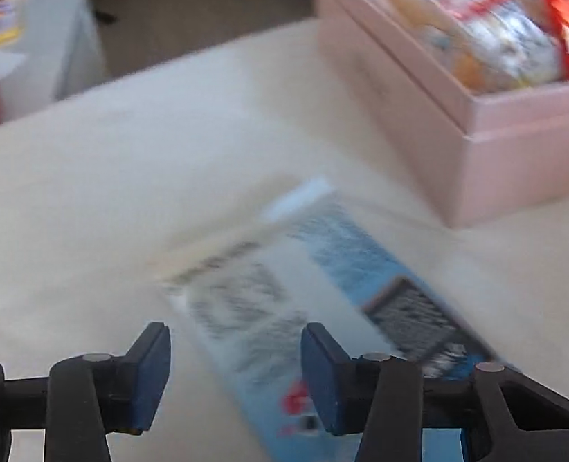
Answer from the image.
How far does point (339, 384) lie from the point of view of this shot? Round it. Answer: around 10 cm
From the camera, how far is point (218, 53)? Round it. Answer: around 37 cm
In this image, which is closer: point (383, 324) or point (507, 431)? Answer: point (507, 431)
